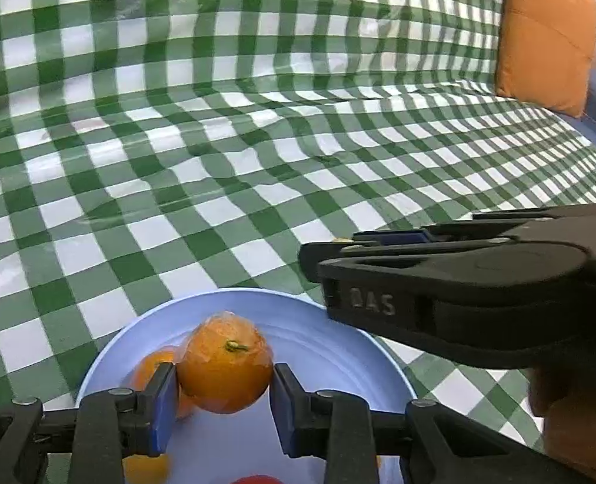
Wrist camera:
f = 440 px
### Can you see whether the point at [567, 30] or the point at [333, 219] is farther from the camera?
point at [567, 30]

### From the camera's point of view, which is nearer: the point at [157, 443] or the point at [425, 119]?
point at [157, 443]

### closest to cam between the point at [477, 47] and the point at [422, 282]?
point at [422, 282]

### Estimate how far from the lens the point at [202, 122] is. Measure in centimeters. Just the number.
46

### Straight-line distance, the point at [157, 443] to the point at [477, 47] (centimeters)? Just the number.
99

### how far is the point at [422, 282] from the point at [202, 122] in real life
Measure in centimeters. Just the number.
40

